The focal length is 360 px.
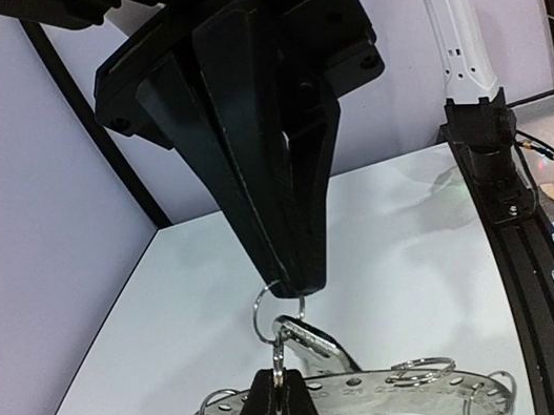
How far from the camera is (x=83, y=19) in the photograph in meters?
0.07

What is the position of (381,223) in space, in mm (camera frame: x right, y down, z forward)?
(157, 24, 531)

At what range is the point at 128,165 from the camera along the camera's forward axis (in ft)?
2.77

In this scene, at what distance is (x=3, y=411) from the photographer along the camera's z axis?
0.43m

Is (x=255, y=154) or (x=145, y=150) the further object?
(x=145, y=150)

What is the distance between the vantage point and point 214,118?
0.314 ft

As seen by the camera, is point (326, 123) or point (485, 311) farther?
point (485, 311)

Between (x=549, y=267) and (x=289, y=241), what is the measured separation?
38.8 centimetres

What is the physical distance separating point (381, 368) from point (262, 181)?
0.33 meters

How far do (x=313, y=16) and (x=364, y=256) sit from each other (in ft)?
1.38

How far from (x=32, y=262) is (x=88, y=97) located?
1.330 feet

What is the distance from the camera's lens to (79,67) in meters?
0.70

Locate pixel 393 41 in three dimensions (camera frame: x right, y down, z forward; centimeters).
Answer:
(21.0, -29.2, 57.2)

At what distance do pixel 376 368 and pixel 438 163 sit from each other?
0.37 m

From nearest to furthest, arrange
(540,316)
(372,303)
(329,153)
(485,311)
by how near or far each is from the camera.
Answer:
(329,153)
(540,316)
(485,311)
(372,303)

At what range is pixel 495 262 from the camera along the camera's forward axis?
37.4 centimetres

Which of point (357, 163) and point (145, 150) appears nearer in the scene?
point (357, 163)

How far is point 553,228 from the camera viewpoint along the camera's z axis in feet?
1.17

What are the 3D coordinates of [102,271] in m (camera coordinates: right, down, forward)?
(-0.386, 0.146, 0.731)

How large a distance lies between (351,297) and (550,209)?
11.47 inches

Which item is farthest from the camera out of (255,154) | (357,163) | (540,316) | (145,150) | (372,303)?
(145,150)

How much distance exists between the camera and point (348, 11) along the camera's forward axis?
111 mm

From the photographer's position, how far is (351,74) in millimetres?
132
